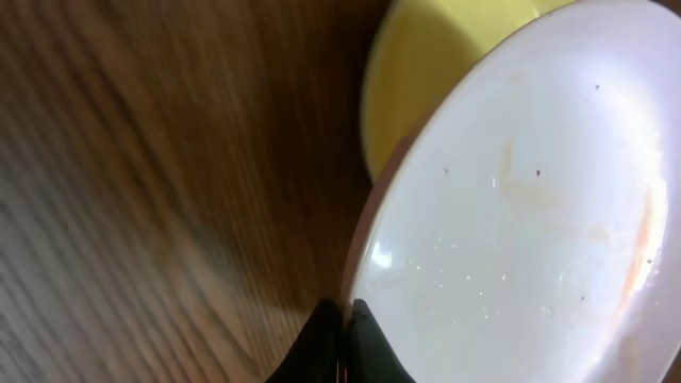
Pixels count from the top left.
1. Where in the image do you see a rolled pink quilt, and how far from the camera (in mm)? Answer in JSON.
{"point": null, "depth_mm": null}
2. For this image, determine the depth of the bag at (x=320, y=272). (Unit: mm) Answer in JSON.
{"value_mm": null}
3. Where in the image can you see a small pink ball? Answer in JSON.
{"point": null}
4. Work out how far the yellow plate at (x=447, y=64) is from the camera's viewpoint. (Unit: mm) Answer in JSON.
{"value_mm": 207}
